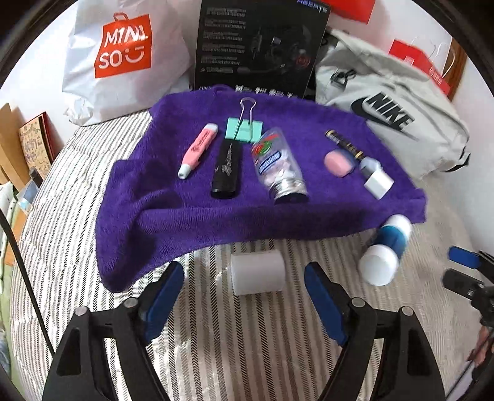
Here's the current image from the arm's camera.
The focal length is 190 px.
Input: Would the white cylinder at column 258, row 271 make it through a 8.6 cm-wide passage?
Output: Yes.
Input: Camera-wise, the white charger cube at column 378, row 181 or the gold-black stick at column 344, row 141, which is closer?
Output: The white charger cube.
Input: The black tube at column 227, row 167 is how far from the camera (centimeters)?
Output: 17.1 cm.
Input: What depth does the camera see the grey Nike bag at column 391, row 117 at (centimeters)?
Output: 23.0 cm.
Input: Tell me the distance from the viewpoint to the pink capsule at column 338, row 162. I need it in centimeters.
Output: 19.7 cm.
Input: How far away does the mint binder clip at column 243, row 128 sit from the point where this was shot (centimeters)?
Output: 20.7 cm.
